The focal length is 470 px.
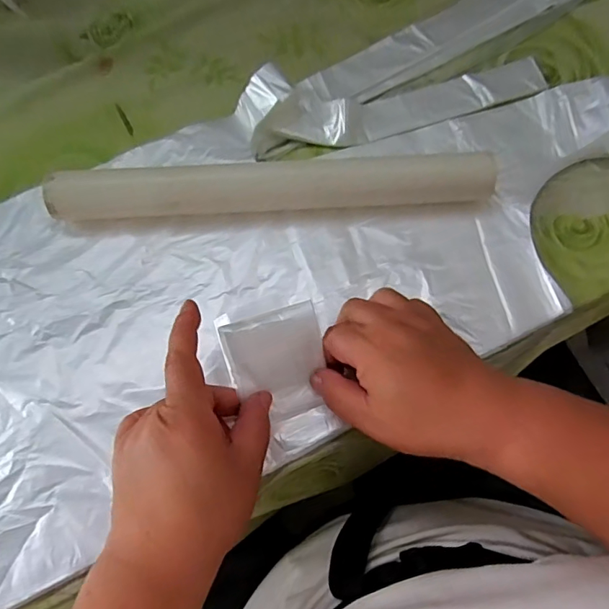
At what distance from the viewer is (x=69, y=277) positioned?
1.267 ft

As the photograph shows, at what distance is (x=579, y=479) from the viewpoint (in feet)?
0.841

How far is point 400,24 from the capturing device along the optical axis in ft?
1.637

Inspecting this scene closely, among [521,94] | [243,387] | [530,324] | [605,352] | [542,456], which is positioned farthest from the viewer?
[605,352]

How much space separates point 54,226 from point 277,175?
0.639 ft

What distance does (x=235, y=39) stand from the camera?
49.8 cm

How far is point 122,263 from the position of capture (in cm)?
39.3

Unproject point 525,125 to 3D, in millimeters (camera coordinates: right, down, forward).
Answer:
(202, -164, 441)

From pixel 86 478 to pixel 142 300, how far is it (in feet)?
0.452

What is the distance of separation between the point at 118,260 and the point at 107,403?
0.390ft

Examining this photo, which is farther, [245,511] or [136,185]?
[136,185]

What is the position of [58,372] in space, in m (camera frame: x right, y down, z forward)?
(-0.188, 0.052, 0.358)

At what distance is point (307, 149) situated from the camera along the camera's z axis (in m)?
0.446

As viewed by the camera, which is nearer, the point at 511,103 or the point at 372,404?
the point at 372,404

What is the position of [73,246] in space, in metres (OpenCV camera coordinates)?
(-0.193, -0.048, 0.397)

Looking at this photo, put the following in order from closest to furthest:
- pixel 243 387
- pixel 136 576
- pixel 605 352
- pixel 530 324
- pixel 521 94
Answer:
pixel 136 576 → pixel 243 387 → pixel 530 324 → pixel 521 94 → pixel 605 352

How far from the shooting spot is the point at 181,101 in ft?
1.542

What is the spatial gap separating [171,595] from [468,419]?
184 mm

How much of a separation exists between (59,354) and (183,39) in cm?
34.5

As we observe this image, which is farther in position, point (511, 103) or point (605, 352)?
point (605, 352)

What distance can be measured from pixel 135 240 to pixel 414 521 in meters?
0.324

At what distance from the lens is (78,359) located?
0.363 metres

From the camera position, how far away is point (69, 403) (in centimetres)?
34.9
